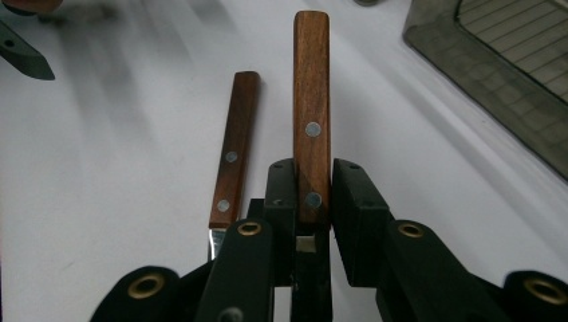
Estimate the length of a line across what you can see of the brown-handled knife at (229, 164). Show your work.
Real size ~ 1.3 cm
Edges: (220, 163), (245, 167)
Size in pixels = sqrt((245 - 220)**2 + (167 - 163)**2) = 25 px
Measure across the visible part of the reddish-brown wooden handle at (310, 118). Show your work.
Real size ~ 1.1 cm
Edges: (294, 118), (328, 118)
Size in pixels = 328 - 294 = 34 px
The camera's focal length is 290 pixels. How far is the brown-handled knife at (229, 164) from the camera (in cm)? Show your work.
Distance = focal length * real size / size in pixels = 290 * 1.3 / 25 = 15.1 cm
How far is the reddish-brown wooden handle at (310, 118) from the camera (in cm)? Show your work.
Distance = focal length * real size / size in pixels = 290 * 1.1 / 34 = 9.4 cm
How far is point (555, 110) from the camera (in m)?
0.127
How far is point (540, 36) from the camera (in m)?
0.183
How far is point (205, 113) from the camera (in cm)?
17.9
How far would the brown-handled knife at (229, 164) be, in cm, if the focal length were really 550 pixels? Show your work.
Distance = focal length * real size / size in pixels = 550 * 1.3 / 25 = 28.6 cm
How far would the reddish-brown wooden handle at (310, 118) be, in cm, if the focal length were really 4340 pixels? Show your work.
Distance = focal length * real size / size in pixels = 4340 * 1.1 / 34 = 140.4 cm
